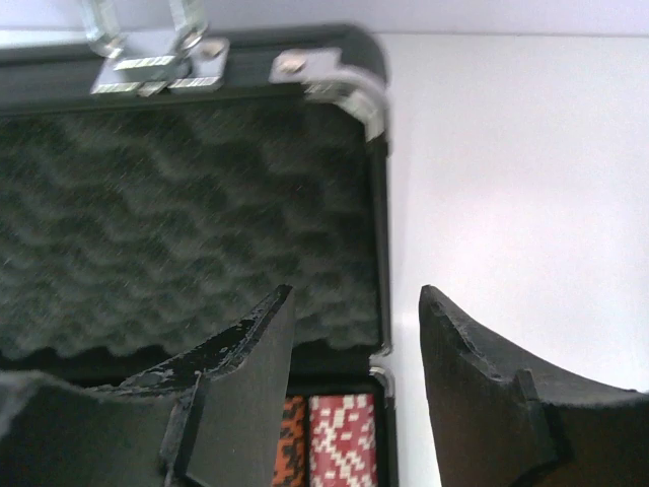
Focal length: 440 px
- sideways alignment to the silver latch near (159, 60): 0.046 meters to the left
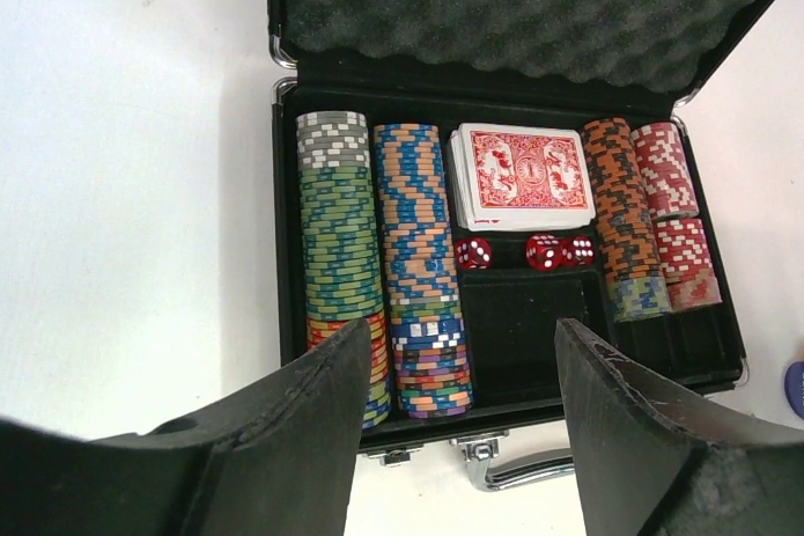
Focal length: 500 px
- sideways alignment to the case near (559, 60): 0.062 meters to the right
